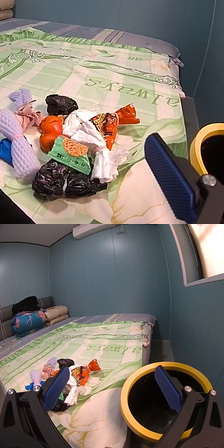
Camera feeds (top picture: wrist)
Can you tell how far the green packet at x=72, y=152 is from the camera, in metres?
0.351 m

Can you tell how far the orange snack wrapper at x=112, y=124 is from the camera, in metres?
0.474 m

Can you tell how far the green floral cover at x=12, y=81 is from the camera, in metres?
0.653 m

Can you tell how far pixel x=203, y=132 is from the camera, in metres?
0.432 m

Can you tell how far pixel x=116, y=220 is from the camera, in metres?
0.297 m

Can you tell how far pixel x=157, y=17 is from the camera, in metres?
1.694 m

